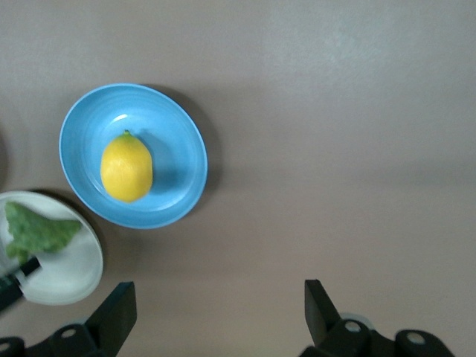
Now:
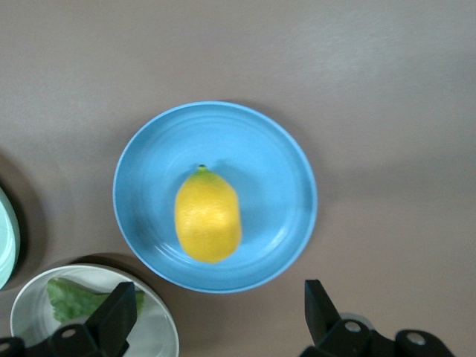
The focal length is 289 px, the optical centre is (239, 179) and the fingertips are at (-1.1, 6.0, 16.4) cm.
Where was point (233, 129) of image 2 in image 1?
[154, 107]
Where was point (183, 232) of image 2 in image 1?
[104, 176]
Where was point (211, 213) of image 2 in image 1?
[124, 165]
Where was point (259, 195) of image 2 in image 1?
[170, 159]
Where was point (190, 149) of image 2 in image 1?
[123, 117]
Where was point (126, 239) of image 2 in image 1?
[67, 178]
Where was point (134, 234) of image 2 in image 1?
[74, 175]
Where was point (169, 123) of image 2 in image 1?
[106, 95]
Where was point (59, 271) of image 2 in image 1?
[16, 196]
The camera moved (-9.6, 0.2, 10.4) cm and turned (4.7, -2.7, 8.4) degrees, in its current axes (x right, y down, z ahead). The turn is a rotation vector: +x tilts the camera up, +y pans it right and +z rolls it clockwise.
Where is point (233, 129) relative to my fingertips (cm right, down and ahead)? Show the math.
Match in image 1: (154, 107)
Lens distortion: small
Corrected for the turn = (154, 107) rotated by (-4.7, 2.7, -8.4) degrees = (162, 144)
Parallax in x = 162 - 233 = -71 px
Pixels from centre = 162 - 239 = -77 px
Depth = (focal length * move right - pixels from centre * move ahead) / parallax = (289 * (-9.6) - (-77) * 10.4) / (-71) = (-2774.4 - (-800.8)) / (-71) = -1973.6 / (-71) = 27.8 cm
Right of the camera = (x - centre x) * depth / focal length = (233 - 239) * 27.8 / 289 = -0.6 cm
Down from the camera = (y - centre y) * depth / focal length = (129 - 179) * 27.8 / 289 = -4.8 cm
From the fingertips = (right, down, depth) - fingertips = (-0.6, -4.8, 27.8) - (-1.1, 6.0, 16.4) = (0.5, -10.8, 11.4) cm
If I closed now, would that point be between the fingertips? no
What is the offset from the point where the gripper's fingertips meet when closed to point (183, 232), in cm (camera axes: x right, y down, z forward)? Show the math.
Match in image 1: (104, 176)
Lens distortion: small
Corrected for the turn = (104, 176) rotated by (-4.7, 2.7, -8.4) degrees = (122, 218)
Parallax in x = 122 - 183 = -61 px
Pixels from centre = 122 - 239 = -117 px
Depth = (focal length * move right - pixels from centre * move ahead) / parallax = (289 * (-9.6) - (-117) * 10.4) / (-61) = (-2774.4 - (-1216.8)) / (-61) = -1557.6 / (-61) = 25.5 cm
Right of the camera = (x - centre x) * depth / focal length = (183 - 239) * 25.5 / 289 = -4.9 cm
Down from the camera = (y - centre y) * depth / focal length = (232 - 179) * 25.5 / 289 = 4.7 cm
From the fingertips = (right, down, depth) - fingertips = (-4.9, 4.7, 25.5) - (-1.1, 6.0, 16.4) = (-3.8, -1.3, 9.1) cm
If I closed now, would that point be between the fingertips? no
